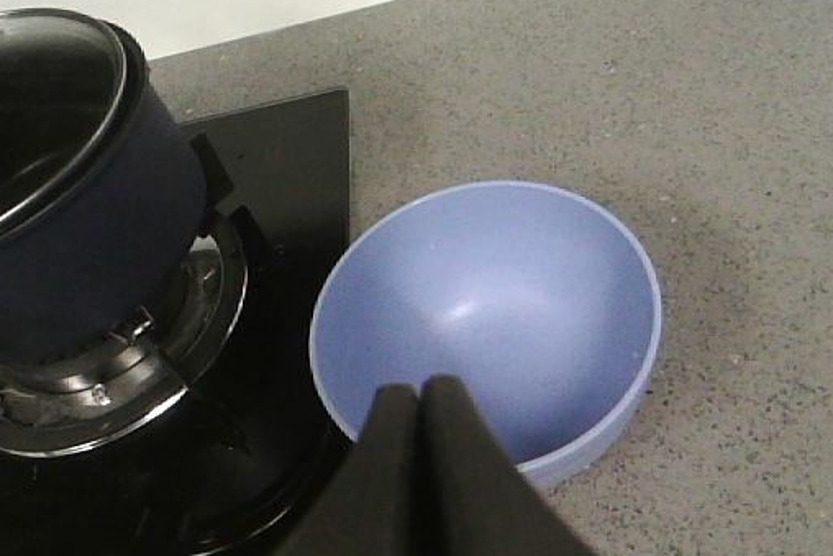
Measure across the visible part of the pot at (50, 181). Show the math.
Physical size ≈ 17.6 cm
Edges: (49, 10), (49, 356)
Size in pixels = 356 − 10 = 346 px
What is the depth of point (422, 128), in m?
0.541
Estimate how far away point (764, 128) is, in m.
0.469
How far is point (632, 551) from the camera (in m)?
0.334
